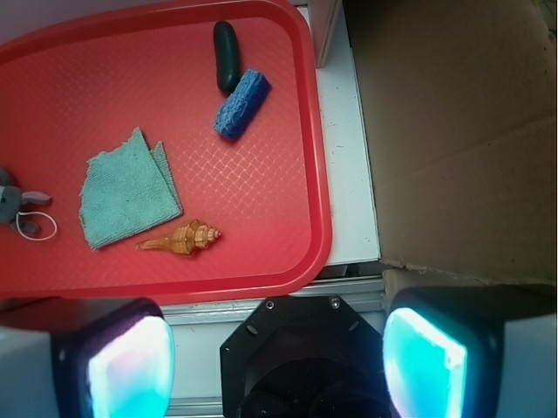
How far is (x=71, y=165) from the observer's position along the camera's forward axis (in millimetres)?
285

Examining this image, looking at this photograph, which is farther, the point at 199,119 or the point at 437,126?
the point at 199,119

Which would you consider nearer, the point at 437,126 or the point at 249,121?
the point at 437,126

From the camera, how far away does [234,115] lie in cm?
26.8

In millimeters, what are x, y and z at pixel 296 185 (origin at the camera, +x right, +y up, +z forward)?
(31, 28, 283)

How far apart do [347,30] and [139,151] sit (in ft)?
0.816

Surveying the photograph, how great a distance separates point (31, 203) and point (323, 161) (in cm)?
30.1

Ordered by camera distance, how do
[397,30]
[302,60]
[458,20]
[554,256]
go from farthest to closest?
[302,60] → [397,30] → [458,20] → [554,256]

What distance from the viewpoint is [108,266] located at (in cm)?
27.9

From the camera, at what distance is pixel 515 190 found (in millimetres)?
122

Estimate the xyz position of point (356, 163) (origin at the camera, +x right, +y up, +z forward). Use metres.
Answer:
(0.091, 0.050, 0.285)

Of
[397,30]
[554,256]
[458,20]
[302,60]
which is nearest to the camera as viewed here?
[554,256]

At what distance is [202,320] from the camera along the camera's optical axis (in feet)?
0.901

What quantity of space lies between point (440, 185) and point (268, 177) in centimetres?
15.1

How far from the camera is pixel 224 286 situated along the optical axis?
0.883 ft

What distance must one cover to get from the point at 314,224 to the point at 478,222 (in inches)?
5.69

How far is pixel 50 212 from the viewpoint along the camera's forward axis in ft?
0.927

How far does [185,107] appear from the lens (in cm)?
28.8

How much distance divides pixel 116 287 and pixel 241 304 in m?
0.125

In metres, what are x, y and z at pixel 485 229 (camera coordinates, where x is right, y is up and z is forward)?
(0.116, -0.009, 0.145)

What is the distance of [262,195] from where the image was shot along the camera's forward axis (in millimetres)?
282

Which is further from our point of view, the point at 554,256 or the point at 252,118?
the point at 252,118

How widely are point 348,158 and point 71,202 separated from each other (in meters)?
0.284
